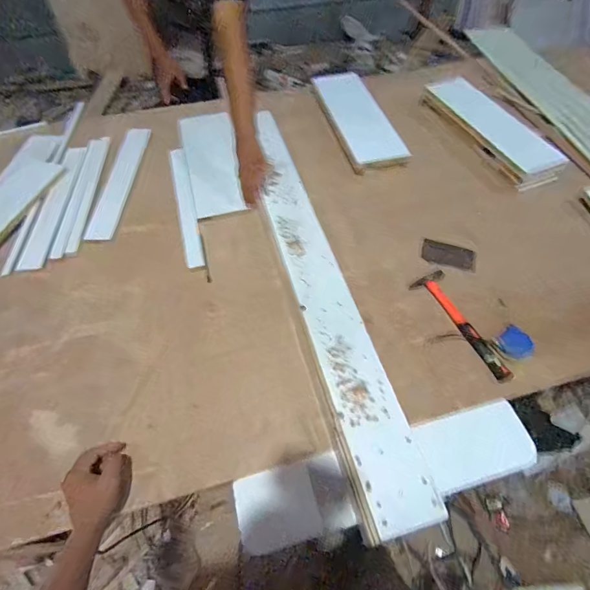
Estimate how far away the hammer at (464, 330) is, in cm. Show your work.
Edge pixels: (420, 278), (512, 377)
Actual size across the view ≈ 29.4 cm
Size in pixels = √((512 − 420)² + (377 − 278)²) = 135 px
Focal length ≈ 360 px
Depth = focal length × actual size ÷ size in pixels = 360 × 29.4 ÷ 135 = 78.4 cm
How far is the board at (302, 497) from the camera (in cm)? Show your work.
Edge pixels: (237, 523), (349, 487)
Actual size across the view ≈ 20.0 cm
Size in pixels = √((349 − 237)² + (523 − 487)²) = 118 px
Depth = focal length × actual size ÷ size in pixels = 360 × 20.0 ÷ 118 = 61.0 cm
